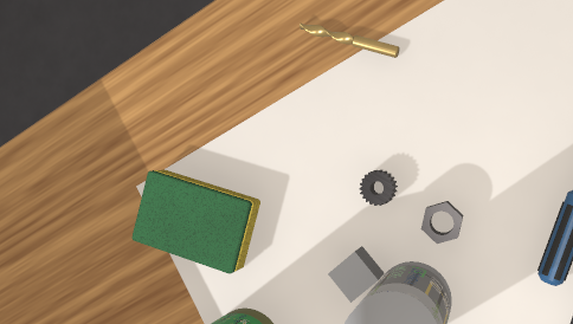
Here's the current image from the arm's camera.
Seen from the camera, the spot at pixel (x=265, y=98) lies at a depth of 0.481 m.
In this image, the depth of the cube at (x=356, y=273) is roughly 0.435 m.
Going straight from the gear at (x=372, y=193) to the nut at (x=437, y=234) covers 0.053 m.
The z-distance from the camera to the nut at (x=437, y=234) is 0.429 m.
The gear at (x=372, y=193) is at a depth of 0.441 m.
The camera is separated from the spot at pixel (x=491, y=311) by 0.431 m.
